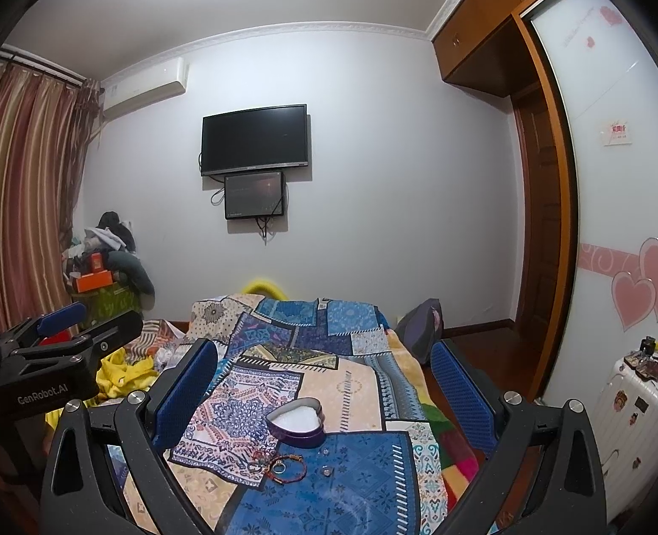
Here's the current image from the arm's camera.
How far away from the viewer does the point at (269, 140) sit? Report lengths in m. Looks like 1.515 m.
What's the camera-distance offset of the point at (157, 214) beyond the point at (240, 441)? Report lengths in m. 1.287 m more distance.
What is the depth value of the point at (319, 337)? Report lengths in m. Maybe 0.941 m.
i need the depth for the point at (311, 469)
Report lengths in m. Looks like 0.294 m.
